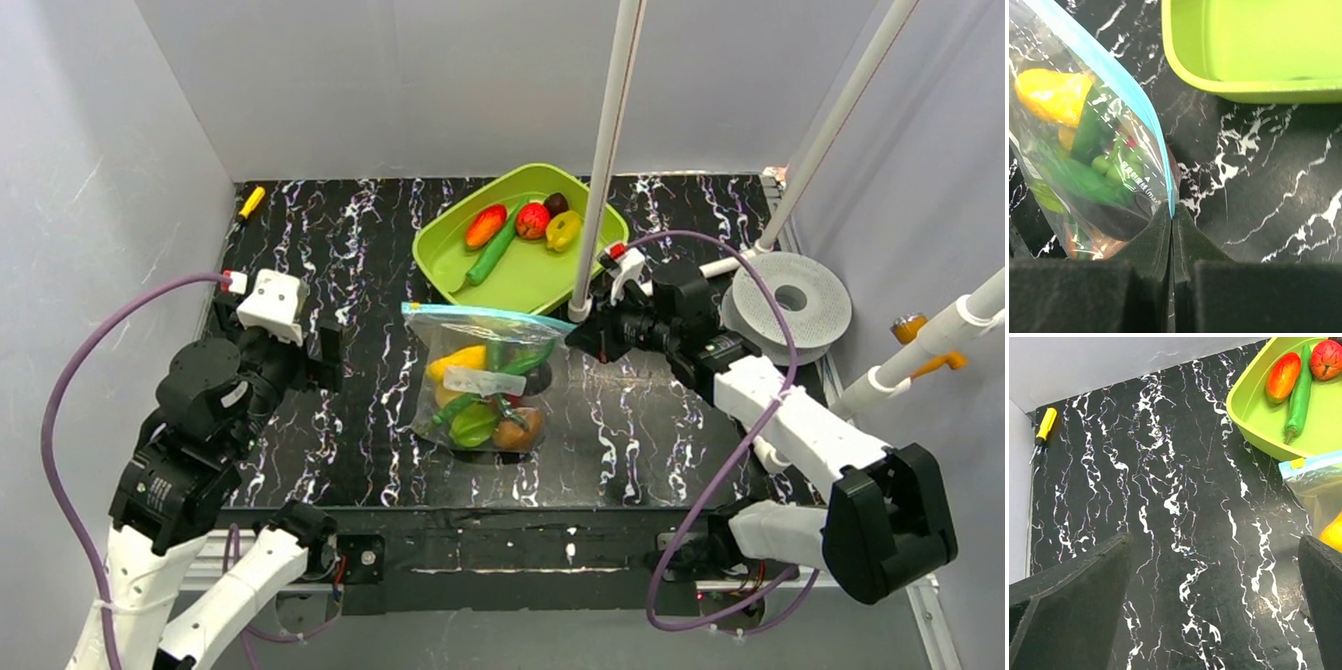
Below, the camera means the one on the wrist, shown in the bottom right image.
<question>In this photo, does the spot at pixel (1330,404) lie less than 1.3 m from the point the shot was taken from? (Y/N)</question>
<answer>Y</answer>
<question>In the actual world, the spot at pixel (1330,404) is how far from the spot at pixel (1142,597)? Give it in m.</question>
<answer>approximately 0.476 m</answer>
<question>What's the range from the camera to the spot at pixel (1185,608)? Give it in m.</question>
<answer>approximately 0.464 m</answer>
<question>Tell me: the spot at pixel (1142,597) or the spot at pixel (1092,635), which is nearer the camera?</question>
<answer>the spot at pixel (1092,635)</answer>
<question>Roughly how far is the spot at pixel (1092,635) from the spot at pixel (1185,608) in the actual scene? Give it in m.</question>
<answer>approximately 0.375 m</answer>
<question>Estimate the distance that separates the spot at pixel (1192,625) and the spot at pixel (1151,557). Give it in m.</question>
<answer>approximately 0.125 m</answer>
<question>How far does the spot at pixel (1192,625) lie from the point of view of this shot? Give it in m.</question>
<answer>approximately 0.450 m</answer>
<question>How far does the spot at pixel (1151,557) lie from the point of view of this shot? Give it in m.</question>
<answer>approximately 0.516 m</answer>
